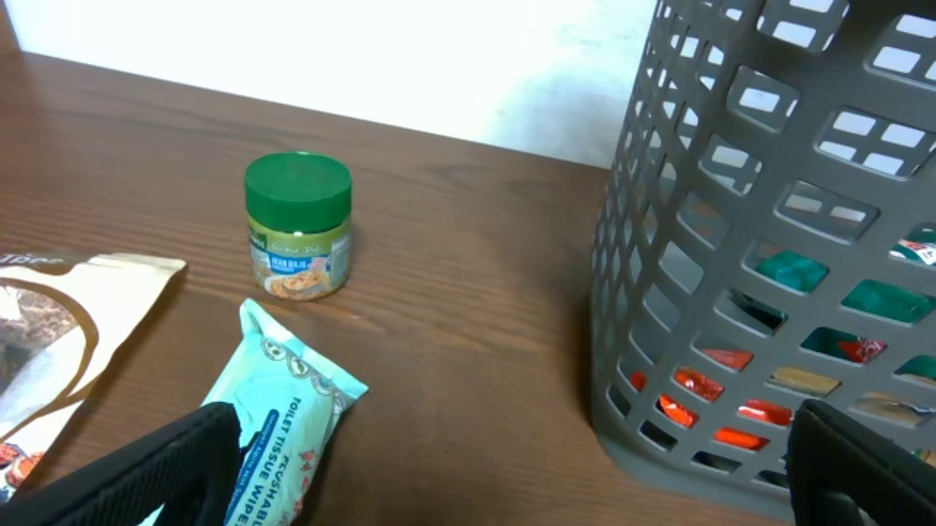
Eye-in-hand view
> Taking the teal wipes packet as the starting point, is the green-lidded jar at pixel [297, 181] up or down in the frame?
Up.
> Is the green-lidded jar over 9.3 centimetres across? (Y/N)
N.
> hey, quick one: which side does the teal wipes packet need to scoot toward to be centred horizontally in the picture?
Right.
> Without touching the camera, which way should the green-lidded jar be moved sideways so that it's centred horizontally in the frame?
Right.
